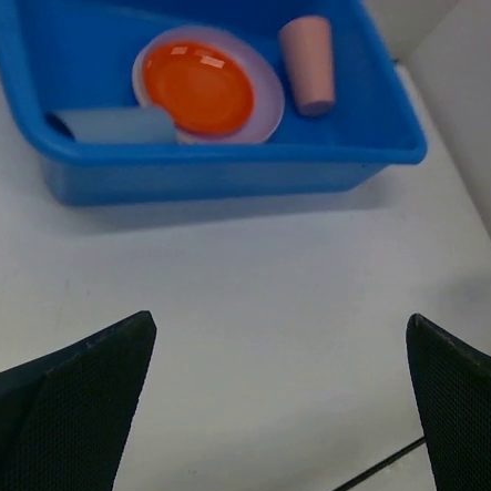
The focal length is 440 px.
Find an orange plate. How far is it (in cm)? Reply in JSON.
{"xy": [202, 88], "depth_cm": 59.4}
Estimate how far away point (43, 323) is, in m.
0.420
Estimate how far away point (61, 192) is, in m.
0.444
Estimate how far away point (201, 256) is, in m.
0.536
